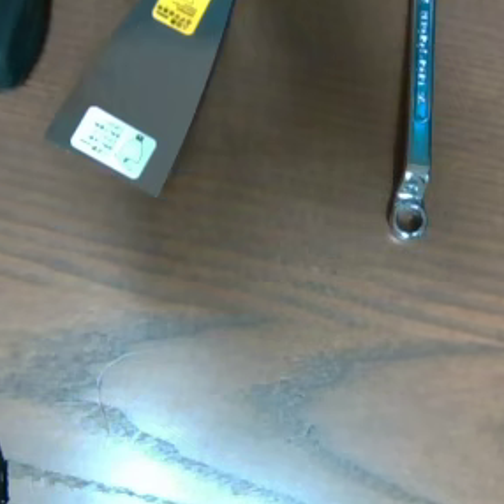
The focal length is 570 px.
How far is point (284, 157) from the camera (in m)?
0.24
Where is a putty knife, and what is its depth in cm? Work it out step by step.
Location: (126, 117)
Endpoints: (119, 26), (211, 71)
Span in the image = √((211 - 119)² + (71 - 26)²) = 102 px
Physical span ≈ 4.0 cm
Depth = focal length · physical span / span in the image = 570 · 4.0 / 102 = 22.4 cm
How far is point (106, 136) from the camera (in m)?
0.23
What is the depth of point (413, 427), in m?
0.24
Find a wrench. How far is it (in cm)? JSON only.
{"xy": [407, 214], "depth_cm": 24.3}
